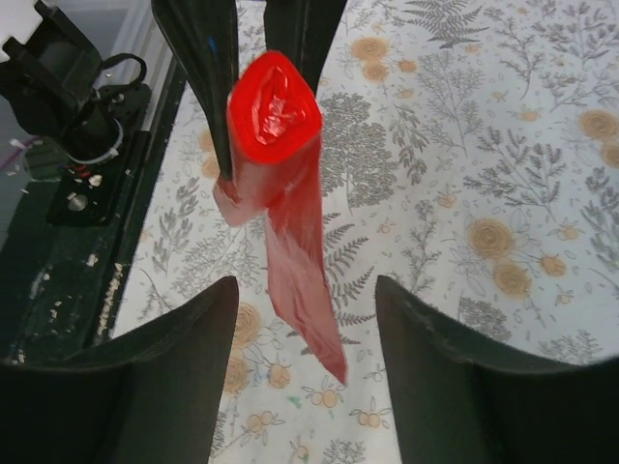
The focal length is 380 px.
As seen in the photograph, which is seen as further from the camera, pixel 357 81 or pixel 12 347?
pixel 357 81

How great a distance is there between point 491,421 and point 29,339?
0.412 m

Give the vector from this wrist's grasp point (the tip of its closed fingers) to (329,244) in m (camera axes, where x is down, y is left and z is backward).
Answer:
(-0.012, -0.020, -0.207)

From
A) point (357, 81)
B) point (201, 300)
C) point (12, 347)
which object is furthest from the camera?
point (357, 81)

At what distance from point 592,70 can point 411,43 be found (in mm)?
202

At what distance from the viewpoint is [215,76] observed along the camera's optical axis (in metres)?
0.124

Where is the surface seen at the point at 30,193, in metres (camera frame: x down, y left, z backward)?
(-0.047, 0.311, -0.419)

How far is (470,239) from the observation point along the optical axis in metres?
0.344

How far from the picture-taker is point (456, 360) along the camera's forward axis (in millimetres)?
71

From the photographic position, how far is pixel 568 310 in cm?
30.8

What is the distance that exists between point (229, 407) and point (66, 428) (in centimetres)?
27.6

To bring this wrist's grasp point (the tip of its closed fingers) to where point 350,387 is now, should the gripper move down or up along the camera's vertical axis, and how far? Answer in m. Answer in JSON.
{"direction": "down", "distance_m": 0.100}

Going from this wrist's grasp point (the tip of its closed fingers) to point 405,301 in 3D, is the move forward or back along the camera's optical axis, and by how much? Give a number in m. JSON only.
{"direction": "back", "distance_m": 0.036}

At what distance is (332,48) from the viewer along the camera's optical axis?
18.69 inches

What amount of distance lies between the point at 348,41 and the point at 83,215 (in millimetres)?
373

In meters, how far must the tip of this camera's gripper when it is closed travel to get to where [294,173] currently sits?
0.051

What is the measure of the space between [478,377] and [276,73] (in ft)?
0.299

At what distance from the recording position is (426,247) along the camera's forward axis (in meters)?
0.345

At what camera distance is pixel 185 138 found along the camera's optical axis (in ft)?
1.414

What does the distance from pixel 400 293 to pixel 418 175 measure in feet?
0.921

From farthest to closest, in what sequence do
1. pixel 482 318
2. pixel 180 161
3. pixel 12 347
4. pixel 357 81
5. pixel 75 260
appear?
pixel 357 81
pixel 180 161
pixel 75 260
pixel 12 347
pixel 482 318

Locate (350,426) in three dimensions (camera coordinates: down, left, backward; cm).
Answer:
(14.5, -3.1, -28.7)

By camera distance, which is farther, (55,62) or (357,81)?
(357,81)

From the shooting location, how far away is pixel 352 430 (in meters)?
0.285

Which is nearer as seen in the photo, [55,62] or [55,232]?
[55,62]

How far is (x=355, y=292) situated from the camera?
333 millimetres

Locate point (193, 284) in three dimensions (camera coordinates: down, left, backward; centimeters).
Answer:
(4.5, 10.7, -35.1)
